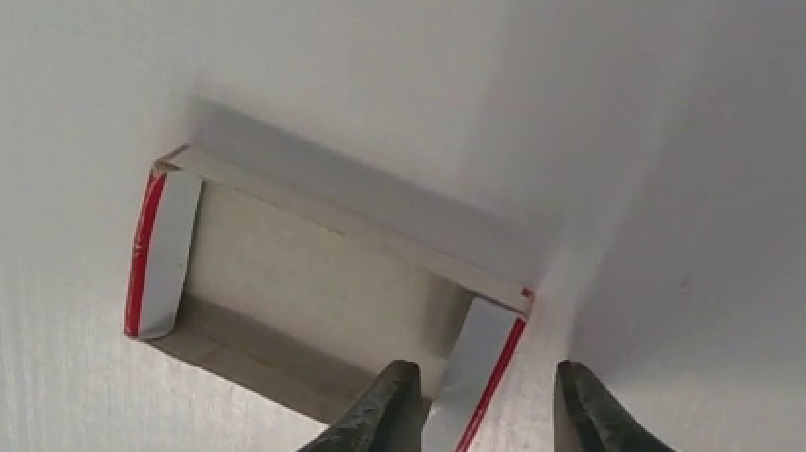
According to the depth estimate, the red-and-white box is 6 in from the camera.
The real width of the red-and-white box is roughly 3 in.
